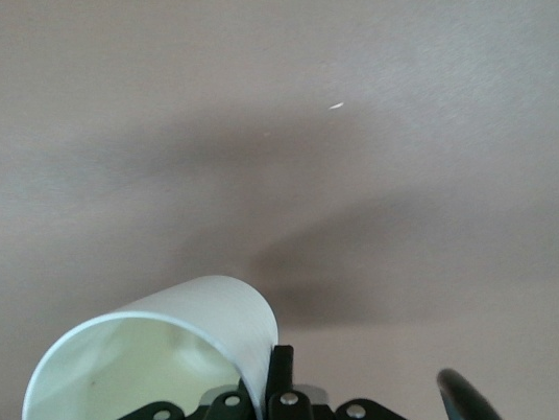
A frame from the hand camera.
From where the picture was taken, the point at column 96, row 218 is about 24.0 cm away.
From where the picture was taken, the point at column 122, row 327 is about 18.2 cm away.
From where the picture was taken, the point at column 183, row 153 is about 22.5 cm away.
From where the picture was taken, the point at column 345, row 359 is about 23.6 cm away.
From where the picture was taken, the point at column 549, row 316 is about 21.4 cm away.
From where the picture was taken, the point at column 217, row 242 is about 23.3 cm away.
